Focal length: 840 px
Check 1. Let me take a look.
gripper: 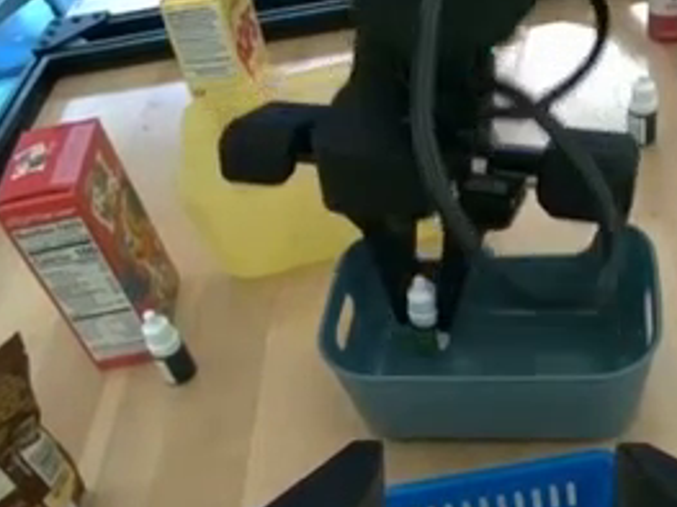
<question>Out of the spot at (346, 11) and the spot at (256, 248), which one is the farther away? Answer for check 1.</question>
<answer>the spot at (346, 11)</answer>
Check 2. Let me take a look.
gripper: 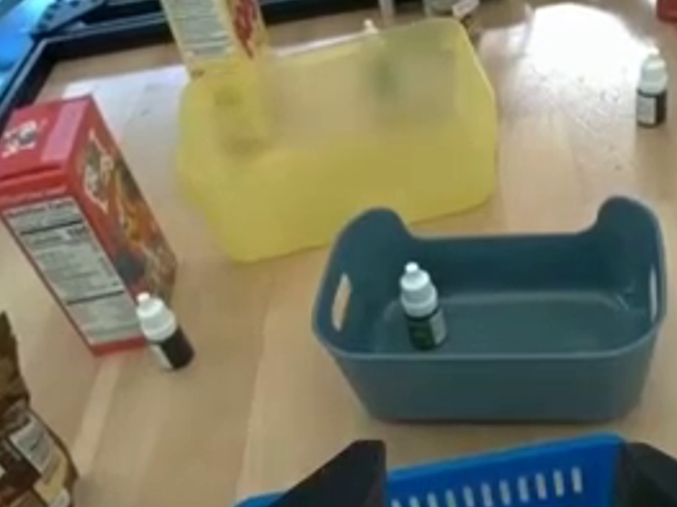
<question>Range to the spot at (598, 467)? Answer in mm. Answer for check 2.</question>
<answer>298 mm</answer>
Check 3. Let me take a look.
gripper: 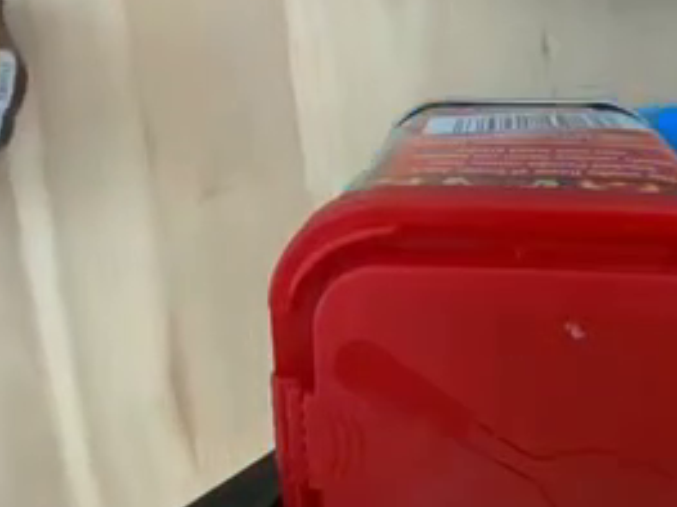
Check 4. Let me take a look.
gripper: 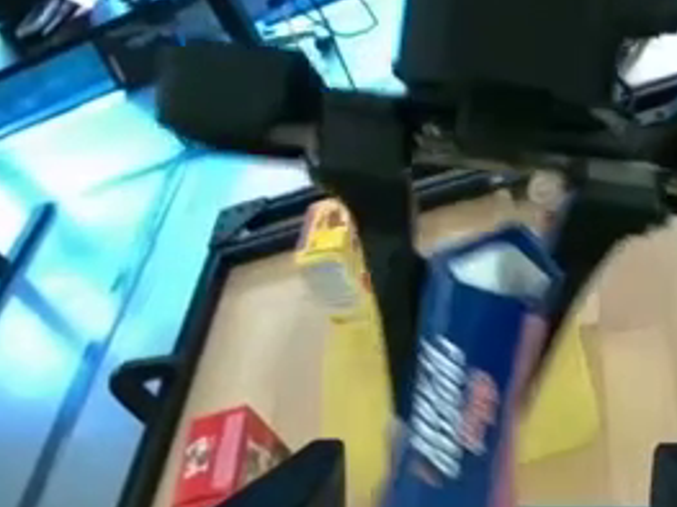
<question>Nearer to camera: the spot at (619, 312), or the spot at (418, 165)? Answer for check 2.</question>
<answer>the spot at (619, 312)</answer>
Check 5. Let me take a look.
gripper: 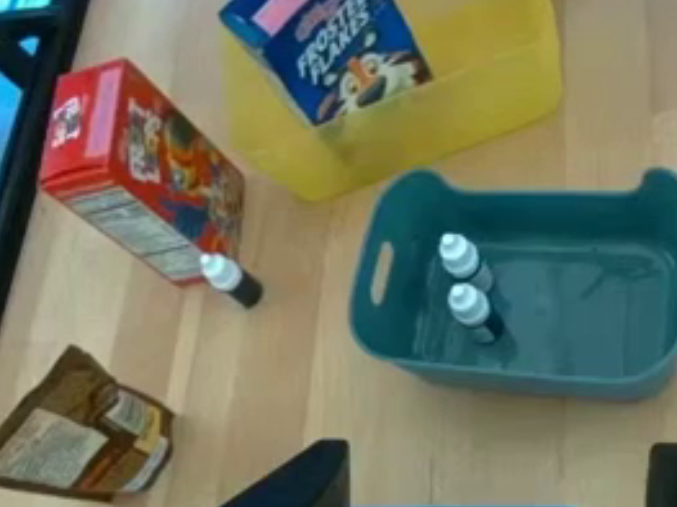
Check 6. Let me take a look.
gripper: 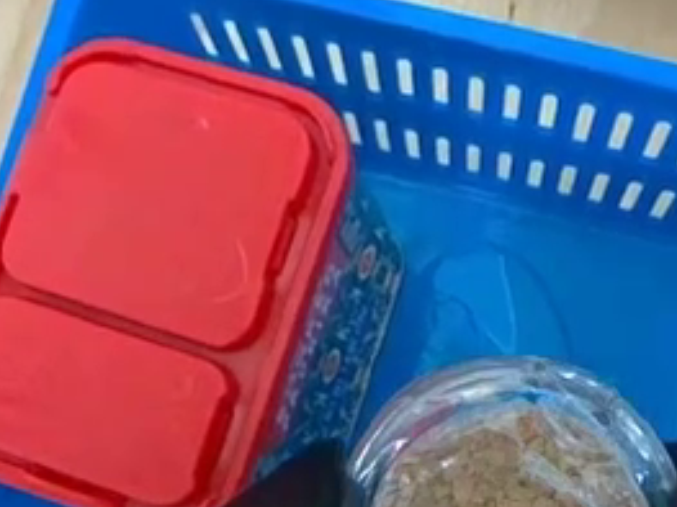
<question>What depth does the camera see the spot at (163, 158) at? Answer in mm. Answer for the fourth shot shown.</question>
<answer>3490 mm</answer>
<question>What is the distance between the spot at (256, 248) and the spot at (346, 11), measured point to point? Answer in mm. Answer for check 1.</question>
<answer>323 mm</answer>
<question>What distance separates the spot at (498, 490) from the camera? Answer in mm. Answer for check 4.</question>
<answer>198 mm</answer>
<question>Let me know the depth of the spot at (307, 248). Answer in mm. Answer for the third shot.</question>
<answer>73 mm</answer>
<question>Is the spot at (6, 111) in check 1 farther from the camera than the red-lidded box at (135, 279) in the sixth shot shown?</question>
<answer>yes</answer>
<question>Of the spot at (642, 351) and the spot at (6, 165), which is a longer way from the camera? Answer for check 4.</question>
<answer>the spot at (6, 165)</answer>
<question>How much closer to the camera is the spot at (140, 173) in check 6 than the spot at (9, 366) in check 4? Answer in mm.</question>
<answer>2741 mm</answer>
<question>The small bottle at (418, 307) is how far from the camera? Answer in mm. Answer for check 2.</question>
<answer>408 mm</answer>
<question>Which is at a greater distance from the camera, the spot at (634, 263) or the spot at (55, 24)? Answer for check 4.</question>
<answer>the spot at (55, 24)</answer>
